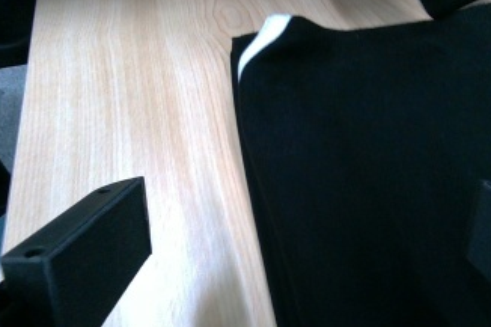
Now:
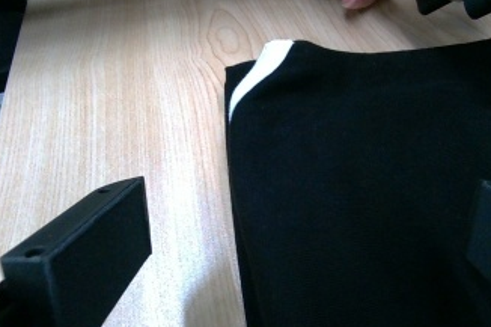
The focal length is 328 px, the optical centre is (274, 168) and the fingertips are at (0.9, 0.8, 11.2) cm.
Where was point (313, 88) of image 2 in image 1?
[307, 56]
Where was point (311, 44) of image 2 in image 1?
[305, 20]
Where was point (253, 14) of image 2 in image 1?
out of view
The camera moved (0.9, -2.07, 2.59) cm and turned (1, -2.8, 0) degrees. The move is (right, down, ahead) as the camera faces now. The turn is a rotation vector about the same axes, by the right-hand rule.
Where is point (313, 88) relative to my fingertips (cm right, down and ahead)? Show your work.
In image 1: (307, 56)
Lens distortion: small
Corrected for the turn = (307, 56) rotated by (-1, 2.8, 0) degrees = (323, 62)
Shift in y = 62 - 88 = -26 px
Pixels from centre = 62 - 168 = -106 px
Depth = (focal length · move down - pixels from centre · move ahead) / shift = (328 · (-2.07) - (-106) · 2.59) / (-26) = (-678.96 - (-274.54)) / (-26) = -404.42 / (-26) = 15.6 cm
Right of the camera = (x - centre x) · depth / focal length = (313 - 274) · 15.6 / 328 = 1.9 cm
Down from the camera = (y - centre y) · depth / focal length = (88 - 168) · 15.6 / 328 = -3.8 cm
From the fingertips = (right, down, depth) - fingertips = (1.9, -3.8, 15.6) - (0.9, 0.8, 11.2) = (1.0, -4.6, 4.4) cm
Would the fingertips close on that exact spot? no
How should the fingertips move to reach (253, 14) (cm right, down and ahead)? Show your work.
In image 1: out of view, so can't triangulate
Depth ≈ 19.6 cm
Right of the camera = (x - centre x) · depth / focal length = (253 - 274) · 19.6 / 328 = -1.3 cm
Down from the camera = (y - centre y) · depth / focal length = (14 - 168) · 19.6 / 328 = -9.2 cm
From the fingertips = (right, down, depth) - fingertips = (-1.3, -9.2, 19.6) - (0.9, 0.8, 11.2) = (-2.2, -10.0, 8.4) cm
Would the fingertips close on that exact spot? no
